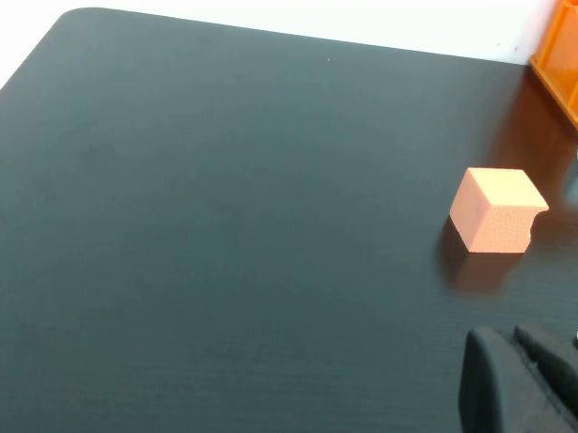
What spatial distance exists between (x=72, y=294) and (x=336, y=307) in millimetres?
131

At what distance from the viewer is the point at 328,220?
0.347m

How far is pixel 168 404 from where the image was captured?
0.237 m

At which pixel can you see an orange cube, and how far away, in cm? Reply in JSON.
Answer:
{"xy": [497, 208], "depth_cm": 32.3}

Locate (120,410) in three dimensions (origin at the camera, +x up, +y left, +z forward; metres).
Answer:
(-0.080, 0.069, 0.232)

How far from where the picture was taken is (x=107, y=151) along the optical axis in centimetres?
37.5

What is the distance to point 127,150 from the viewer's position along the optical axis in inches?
14.90

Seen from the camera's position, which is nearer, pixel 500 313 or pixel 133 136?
pixel 500 313

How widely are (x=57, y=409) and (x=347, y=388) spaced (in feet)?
0.399

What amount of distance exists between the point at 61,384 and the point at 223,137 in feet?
0.709

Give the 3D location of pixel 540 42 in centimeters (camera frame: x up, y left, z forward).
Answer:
(17.7, -25.6, 58.5)

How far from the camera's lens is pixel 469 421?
0.351 ft

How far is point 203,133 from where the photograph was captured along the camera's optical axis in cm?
40.7

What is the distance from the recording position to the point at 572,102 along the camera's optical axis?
50.4 cm

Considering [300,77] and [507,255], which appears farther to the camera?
[300,77]

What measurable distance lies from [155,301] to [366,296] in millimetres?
109

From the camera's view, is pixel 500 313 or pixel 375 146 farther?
pixel 375 146

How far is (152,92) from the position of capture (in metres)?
0.444
